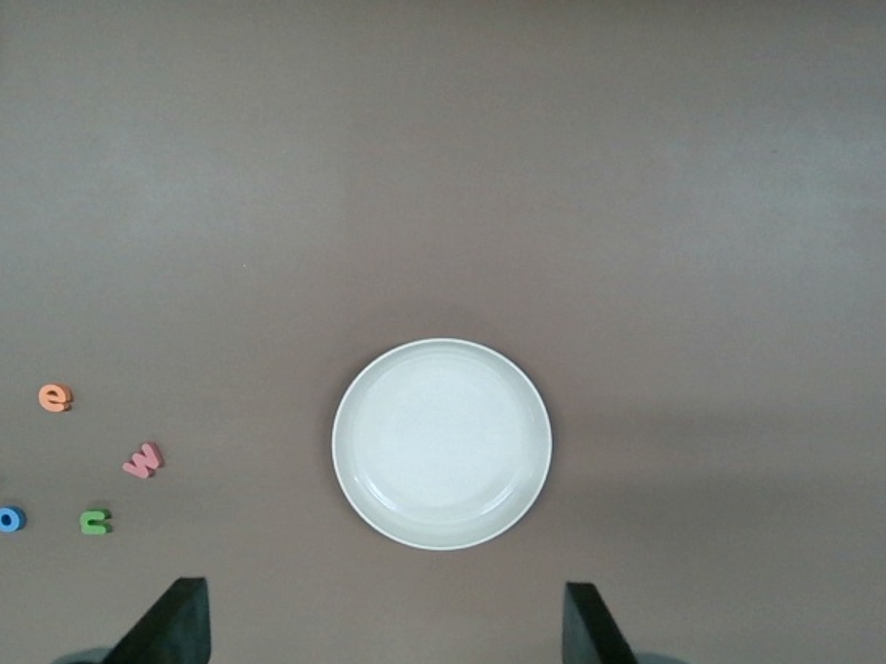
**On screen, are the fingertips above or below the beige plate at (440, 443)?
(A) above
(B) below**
B

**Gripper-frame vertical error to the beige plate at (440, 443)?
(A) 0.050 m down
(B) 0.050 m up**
A

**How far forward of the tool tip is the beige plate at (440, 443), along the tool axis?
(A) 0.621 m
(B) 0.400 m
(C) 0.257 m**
B

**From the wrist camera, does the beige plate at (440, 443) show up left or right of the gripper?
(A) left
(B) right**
B

